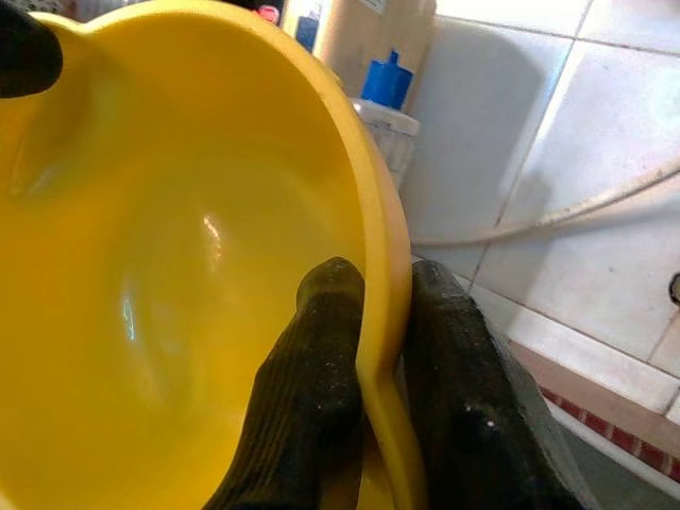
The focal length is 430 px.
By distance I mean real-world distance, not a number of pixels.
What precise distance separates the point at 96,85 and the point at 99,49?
0.59 inches

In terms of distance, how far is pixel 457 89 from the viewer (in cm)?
43.5

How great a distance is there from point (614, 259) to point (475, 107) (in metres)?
0.192

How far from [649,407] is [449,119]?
32.4 centimetres

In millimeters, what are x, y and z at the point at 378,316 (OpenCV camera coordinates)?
(6, 11, 64)

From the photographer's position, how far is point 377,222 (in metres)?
0.067

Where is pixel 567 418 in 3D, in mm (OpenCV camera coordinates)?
(179, 135, 332)

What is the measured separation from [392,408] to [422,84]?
44.3cm

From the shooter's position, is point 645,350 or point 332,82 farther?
point 645,350

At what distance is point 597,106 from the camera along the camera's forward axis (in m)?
0.375

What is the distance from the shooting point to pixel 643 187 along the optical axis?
31.8cm

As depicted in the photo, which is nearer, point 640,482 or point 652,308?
point 640,482

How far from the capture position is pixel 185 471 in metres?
0.129

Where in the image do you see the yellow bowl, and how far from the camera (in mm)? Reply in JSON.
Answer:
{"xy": [190, 266], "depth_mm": 142}

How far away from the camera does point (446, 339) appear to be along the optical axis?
2.53 inches

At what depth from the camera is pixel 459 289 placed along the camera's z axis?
0.077 m

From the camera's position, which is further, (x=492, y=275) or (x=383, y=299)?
(x=492, y=275)

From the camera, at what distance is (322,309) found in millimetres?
72
